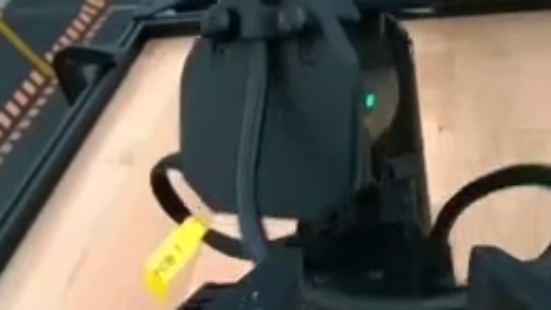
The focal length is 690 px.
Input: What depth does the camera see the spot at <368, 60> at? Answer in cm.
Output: 22.1 cm
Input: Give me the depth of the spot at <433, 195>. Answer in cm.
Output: 51.3 cm
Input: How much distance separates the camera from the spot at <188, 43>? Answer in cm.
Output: 77.7 cm
